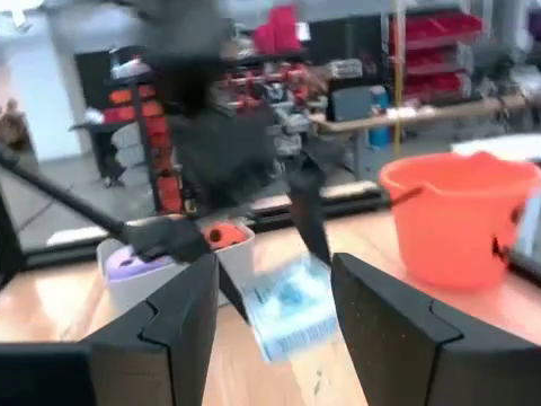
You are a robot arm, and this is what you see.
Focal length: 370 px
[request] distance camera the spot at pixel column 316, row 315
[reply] 0.22 meters
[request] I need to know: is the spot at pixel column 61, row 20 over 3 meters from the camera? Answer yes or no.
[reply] Yes
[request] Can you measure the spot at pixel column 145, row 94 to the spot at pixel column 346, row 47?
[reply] 3.14 meters
